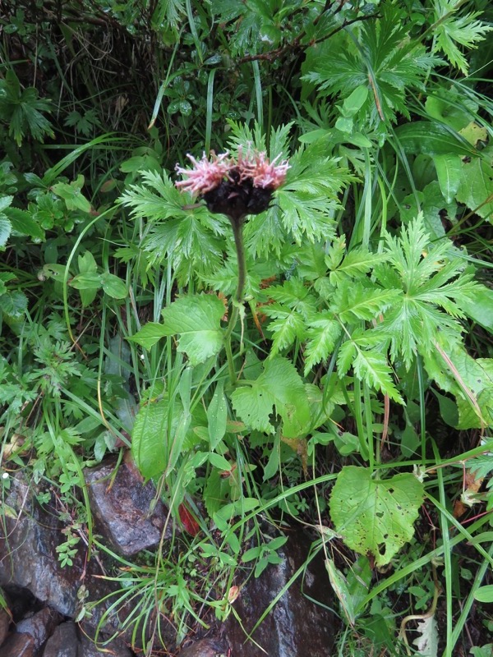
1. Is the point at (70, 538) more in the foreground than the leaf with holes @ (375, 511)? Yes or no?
no
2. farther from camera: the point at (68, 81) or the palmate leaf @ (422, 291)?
the point at (68, 81)
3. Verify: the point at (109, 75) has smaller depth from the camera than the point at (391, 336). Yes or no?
no
